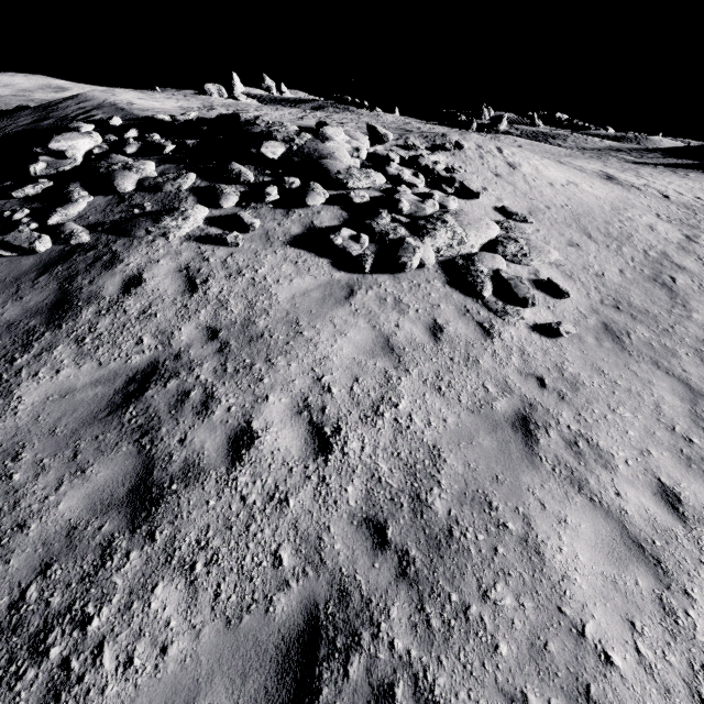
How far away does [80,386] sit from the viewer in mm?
5121

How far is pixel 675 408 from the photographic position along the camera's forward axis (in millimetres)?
6145

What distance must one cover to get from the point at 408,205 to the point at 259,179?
432 centimetres

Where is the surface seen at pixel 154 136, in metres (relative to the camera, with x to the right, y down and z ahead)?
(-6.42, -7.00, 11.45)

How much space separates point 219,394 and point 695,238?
1816 centimetres

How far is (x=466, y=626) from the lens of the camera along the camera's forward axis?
3371mm

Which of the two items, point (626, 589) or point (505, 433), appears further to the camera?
point (505, 433)

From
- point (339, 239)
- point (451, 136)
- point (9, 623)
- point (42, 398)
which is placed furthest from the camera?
point (451, 136)

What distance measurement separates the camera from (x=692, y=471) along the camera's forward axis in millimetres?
5180

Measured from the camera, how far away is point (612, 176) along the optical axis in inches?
930

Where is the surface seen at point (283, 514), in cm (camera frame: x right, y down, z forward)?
(-79, 187, 405)

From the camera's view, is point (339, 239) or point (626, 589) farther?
point (339, 239)

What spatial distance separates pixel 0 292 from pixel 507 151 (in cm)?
1960

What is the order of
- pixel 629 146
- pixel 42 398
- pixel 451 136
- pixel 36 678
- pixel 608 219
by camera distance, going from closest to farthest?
pixel 36 678 < pixel 42 398 < pixel 608 219 < pixel 451 136 < pixel 629 146

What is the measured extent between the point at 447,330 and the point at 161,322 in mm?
5242

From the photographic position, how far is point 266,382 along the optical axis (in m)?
5.37

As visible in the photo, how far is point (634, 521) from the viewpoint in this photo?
4.44 meters

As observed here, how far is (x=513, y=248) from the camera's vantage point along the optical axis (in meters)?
9.20

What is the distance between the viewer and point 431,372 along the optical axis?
6.06 meters

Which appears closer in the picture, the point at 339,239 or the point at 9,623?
the point at 9,623

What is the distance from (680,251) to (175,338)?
1582 cm

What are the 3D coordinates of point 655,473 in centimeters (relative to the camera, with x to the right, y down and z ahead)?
(437, 175, 508)

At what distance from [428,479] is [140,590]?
332cm
